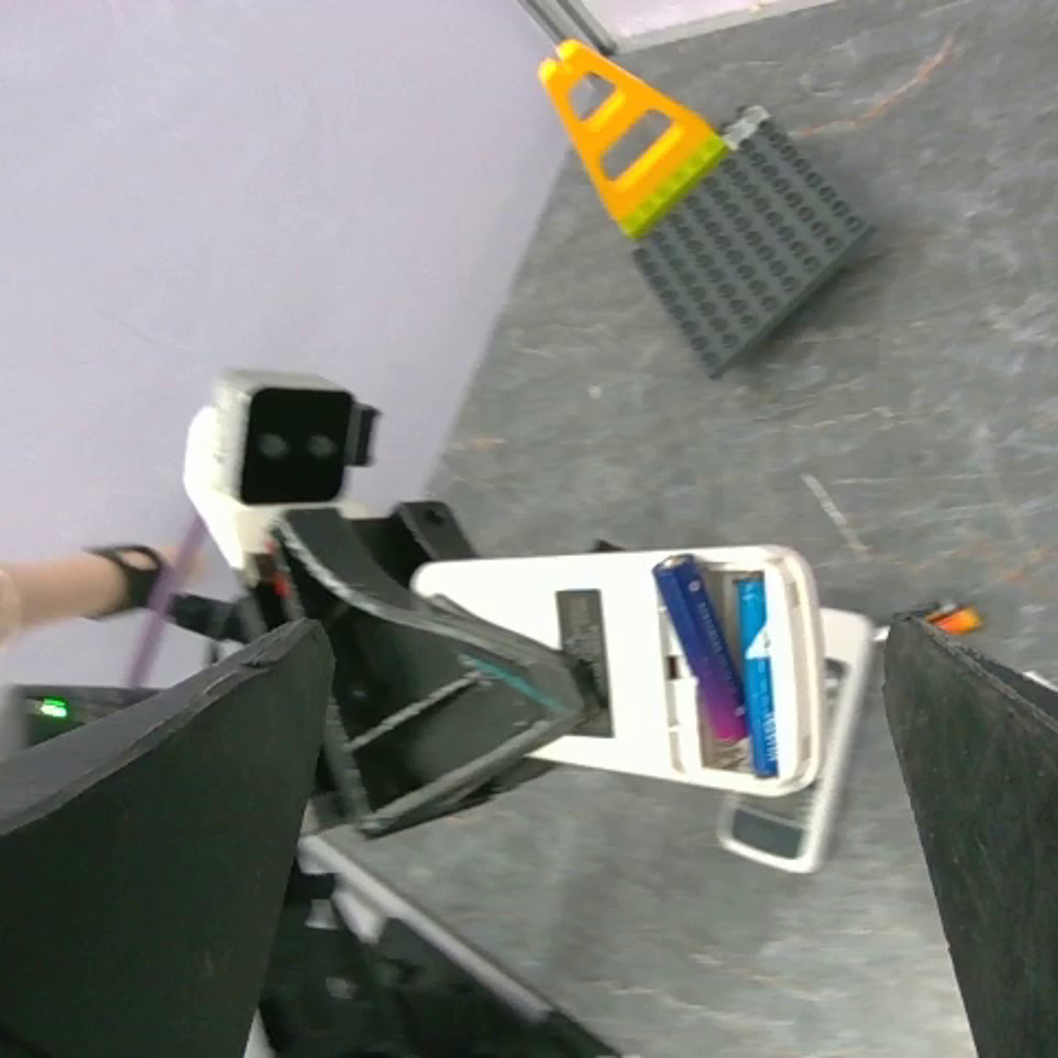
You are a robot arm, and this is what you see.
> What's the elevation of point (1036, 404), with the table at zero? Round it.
0 cm
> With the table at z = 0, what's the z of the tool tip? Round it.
35 cm
